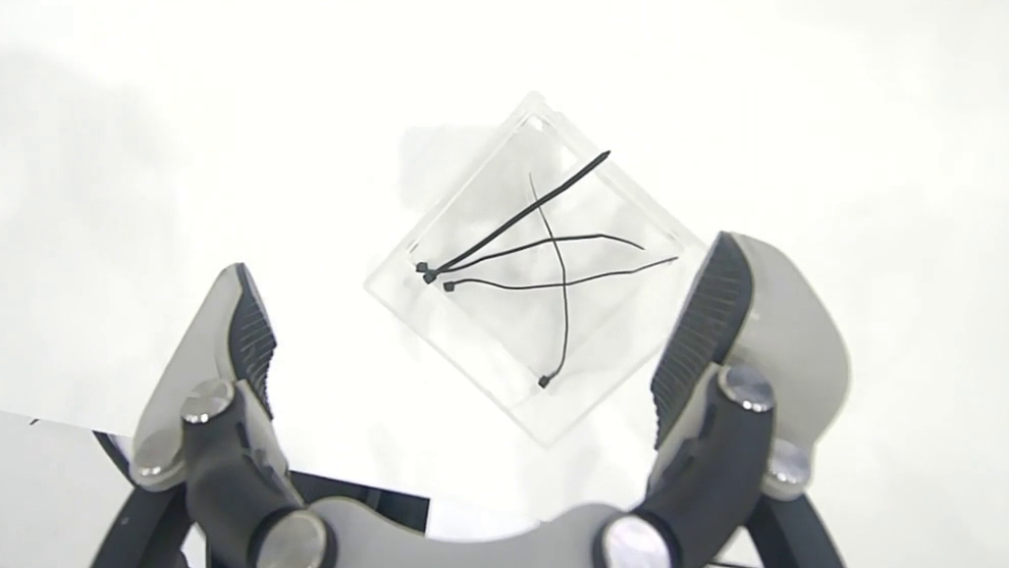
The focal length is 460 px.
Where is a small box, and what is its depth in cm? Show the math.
Position in the image: (501, 331)
Endpoints: (462, 371), (630, 181)
Apparent span = √((630 − 462)² + (371 − 181)²) = 254 px
Real span ≈ 11.6 cm
Distance from the camera = focal length × real span / apparent span = 460 × 11.6 / 254 = 21.0 cm
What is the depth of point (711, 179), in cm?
18.4
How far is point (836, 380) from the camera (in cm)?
7.9
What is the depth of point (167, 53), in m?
0.21
